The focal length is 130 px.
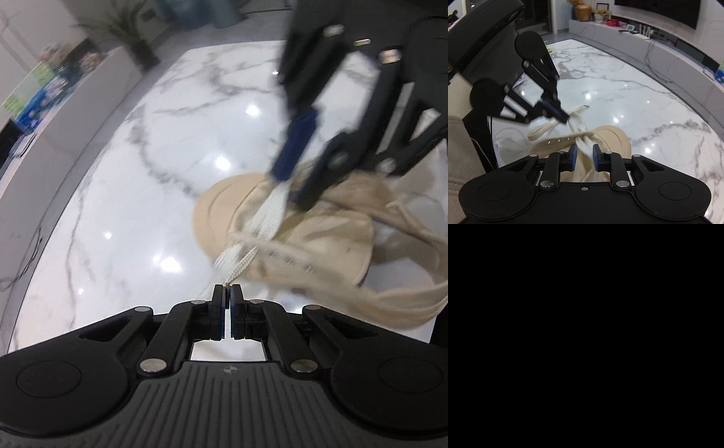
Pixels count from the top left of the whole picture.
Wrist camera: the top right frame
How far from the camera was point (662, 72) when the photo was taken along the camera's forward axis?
1.263m

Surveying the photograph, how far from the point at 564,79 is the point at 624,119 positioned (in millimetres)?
243

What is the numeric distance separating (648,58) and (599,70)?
48.33 inches

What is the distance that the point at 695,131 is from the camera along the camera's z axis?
29.4 centimetres

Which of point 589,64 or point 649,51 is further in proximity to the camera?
point 649,51

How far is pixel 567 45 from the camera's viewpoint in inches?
26.79

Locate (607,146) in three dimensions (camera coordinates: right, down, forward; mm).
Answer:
(37, 50, 207)

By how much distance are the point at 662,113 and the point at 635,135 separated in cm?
13.5

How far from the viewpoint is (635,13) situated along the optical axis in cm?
129.4

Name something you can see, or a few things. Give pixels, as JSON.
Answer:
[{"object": "lace", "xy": [584, 146]}]

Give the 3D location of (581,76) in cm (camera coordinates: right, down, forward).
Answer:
(-1.3, -14.2, 44.8)

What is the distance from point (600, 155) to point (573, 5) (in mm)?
2872

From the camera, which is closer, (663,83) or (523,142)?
(523,142)

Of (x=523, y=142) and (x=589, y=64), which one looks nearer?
(x=523, y=142)

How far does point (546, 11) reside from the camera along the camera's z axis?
82.61 inches

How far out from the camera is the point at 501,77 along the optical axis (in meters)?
0.120

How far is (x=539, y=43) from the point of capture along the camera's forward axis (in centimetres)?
14.4

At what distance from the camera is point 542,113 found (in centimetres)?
16.8
